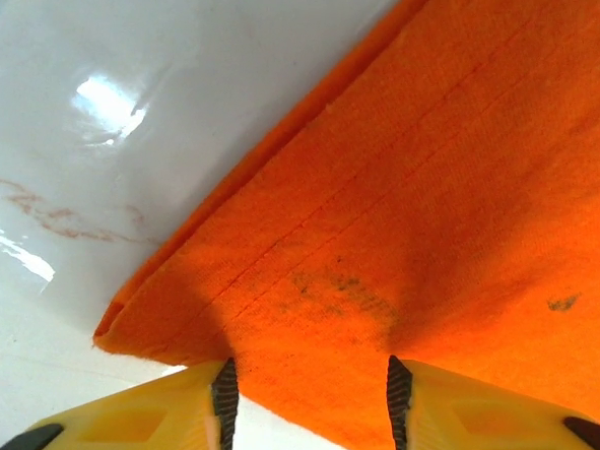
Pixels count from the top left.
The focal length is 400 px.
Prompt: Do you think pixel x=25, y=230 or pixel x=241, y=380 is closer to the camera?
Response: pixel x=25, y=230

Prompt: What distance separates pixel x=351, y=300 from pixel x=525, y=228?
Response: around 3.7 cm

Prompt: Pixel x=322, y=340 is how far from the camera?
Response: around 9.1 cm

Prompt: I want to know how far pixel x=102, y=165 is from the camera.
Response: around 6.7 cm

Prompt: Find the depth of pixel x=525, y=228.
Response: around 7.7 cm

